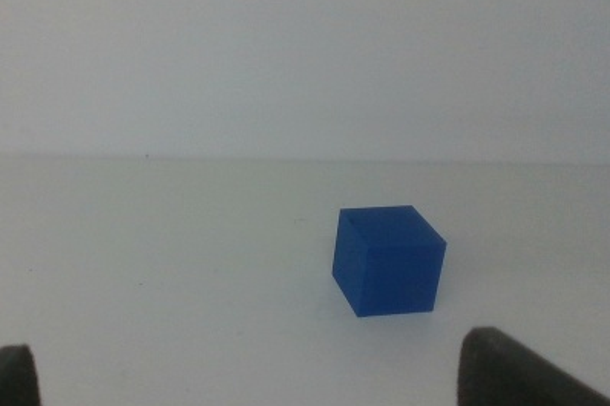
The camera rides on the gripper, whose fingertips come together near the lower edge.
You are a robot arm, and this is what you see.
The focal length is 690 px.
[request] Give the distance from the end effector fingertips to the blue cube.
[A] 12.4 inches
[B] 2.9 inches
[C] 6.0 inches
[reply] A
